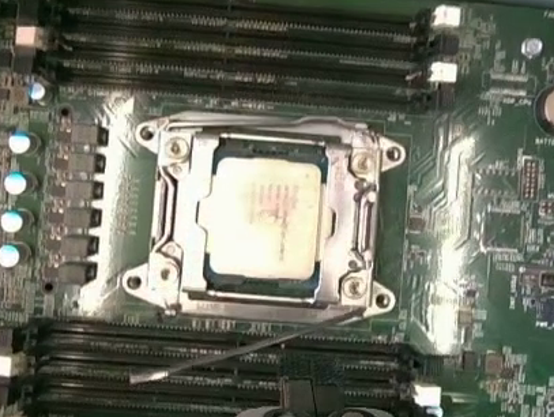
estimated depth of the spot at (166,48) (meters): 0.203
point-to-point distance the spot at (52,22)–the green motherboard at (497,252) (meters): 0.189
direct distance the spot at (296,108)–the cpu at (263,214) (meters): 0.043
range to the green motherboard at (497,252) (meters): 0.212
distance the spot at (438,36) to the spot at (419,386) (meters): 0.125
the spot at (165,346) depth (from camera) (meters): 0.207
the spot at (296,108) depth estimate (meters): 0.206
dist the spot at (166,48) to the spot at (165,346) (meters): 0.113
